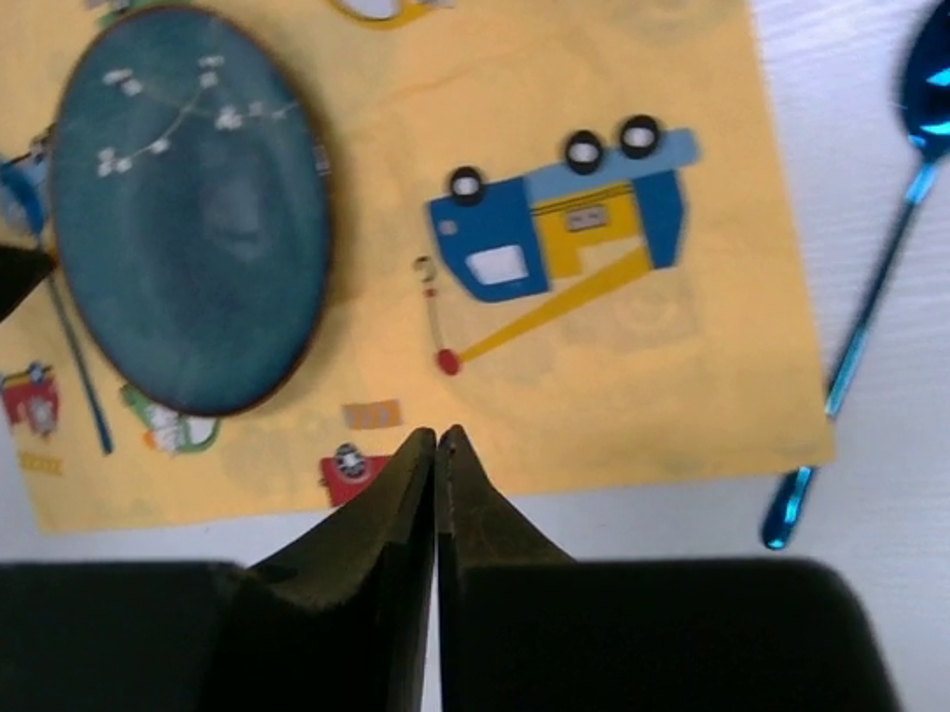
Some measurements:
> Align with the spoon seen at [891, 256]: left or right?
Right.
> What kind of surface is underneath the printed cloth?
The cloth is lying on a plain, pale, whitish surface.
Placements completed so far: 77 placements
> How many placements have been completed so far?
77 placements have been completed so far.
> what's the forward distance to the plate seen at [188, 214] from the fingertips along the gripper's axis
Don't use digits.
Twenty-three centimetres.
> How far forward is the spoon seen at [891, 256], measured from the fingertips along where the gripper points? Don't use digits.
Ten centimetres.
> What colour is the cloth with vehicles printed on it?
Yellow
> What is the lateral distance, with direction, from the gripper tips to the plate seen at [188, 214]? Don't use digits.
Left by fifteen centimetres.
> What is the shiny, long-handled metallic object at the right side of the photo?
A spoon
